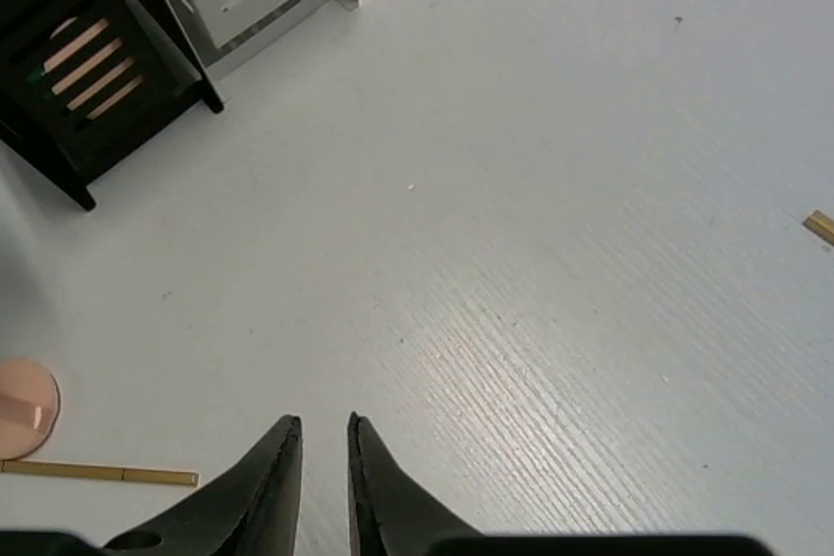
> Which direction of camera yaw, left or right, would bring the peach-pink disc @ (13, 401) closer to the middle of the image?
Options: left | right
left
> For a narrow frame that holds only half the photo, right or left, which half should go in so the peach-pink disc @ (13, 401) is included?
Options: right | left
left
